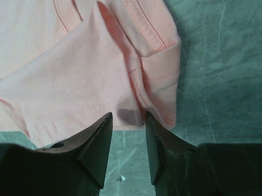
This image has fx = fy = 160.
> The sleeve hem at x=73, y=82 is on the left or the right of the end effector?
left
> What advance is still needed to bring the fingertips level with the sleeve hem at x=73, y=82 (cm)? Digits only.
4.2
